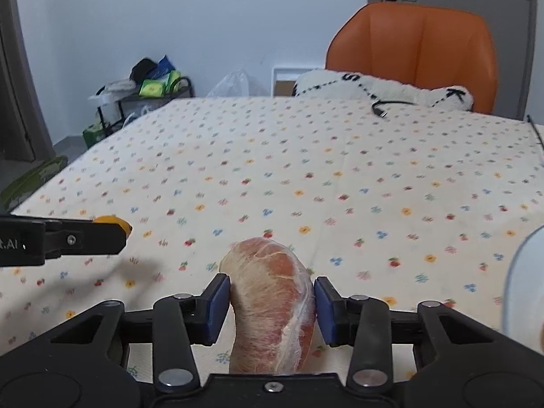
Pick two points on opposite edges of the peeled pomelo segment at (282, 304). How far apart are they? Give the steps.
Actual size: about 3.1 cm
Opposite edges: (234, 309), (314, 301)
Apparent size = sqrt((314 - 234)^2 + (309 - 301)^2) = 80 px
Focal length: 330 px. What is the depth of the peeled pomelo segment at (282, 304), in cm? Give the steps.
Distance = focal length * actual size / apparent size = 330 * 3.1 / 80 = 12.8 cm
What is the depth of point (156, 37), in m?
1.70
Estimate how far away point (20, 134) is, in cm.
214.3
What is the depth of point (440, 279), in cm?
18.1
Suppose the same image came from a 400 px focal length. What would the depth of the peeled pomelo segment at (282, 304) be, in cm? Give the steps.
Distance = focal length * actual size / apparent size = 400 * 3.1 / 80 = 15.5 cm
